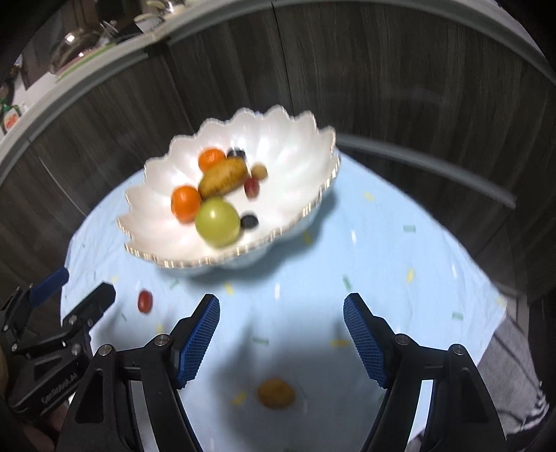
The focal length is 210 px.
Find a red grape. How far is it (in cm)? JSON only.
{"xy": [145, 301], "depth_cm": 20.6}
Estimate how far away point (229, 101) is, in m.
0.47
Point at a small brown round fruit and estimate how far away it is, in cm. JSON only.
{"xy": [275, 394], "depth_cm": 13.0}
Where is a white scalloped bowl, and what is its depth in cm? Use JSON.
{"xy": [295, 156], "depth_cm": 28.4}
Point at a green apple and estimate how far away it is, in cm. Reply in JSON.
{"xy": [218, 222], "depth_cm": 20.5}
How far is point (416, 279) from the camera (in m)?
0.18
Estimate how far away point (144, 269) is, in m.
0.24
